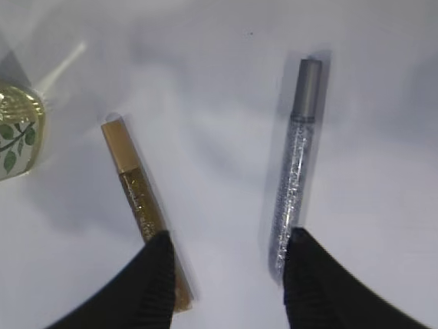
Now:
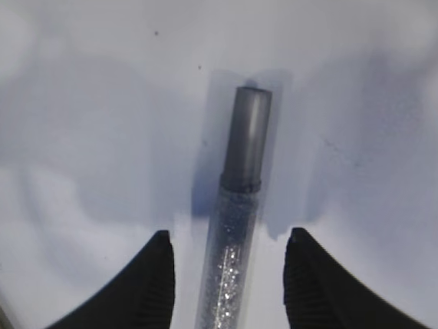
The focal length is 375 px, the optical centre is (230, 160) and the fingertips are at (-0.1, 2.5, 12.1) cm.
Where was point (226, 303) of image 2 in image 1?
[295, 167]
